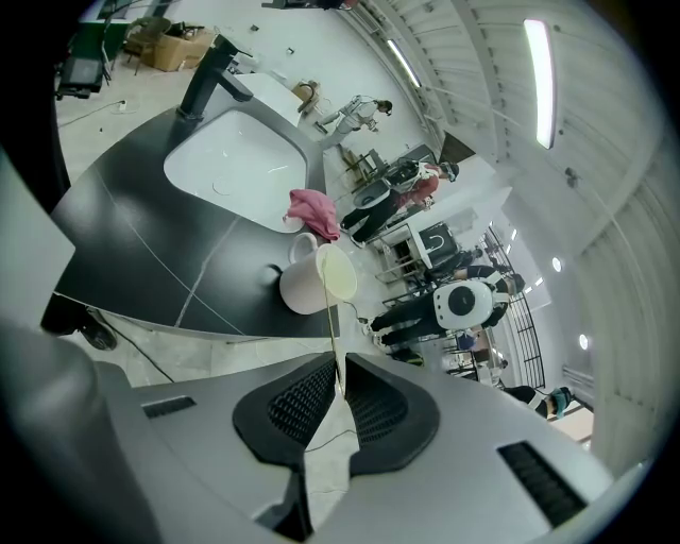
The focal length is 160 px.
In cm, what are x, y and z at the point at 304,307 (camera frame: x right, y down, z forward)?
(-5.1, 4.8, 21.9)

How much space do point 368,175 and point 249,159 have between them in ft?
12.02

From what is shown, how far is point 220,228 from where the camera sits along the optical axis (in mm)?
191

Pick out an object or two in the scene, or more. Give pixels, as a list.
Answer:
- black tap (207, 75)

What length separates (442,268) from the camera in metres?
2.46

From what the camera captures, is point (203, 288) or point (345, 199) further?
point (345, 199)

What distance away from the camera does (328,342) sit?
1.24 meters

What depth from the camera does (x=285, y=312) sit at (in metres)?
0.23

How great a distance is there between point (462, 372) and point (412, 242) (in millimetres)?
3875

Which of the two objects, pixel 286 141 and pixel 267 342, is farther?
pixel 267 342

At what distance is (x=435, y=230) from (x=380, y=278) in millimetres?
1216

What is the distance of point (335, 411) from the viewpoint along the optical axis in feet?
3.54

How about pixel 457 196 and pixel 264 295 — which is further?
pixel 457 196

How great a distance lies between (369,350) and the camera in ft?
5.36

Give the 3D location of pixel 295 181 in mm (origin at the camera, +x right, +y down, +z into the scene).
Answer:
(-134, -274, 431)

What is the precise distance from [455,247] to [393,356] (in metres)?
1.96

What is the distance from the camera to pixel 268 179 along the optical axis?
36.2cm

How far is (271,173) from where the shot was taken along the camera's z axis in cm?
37.8
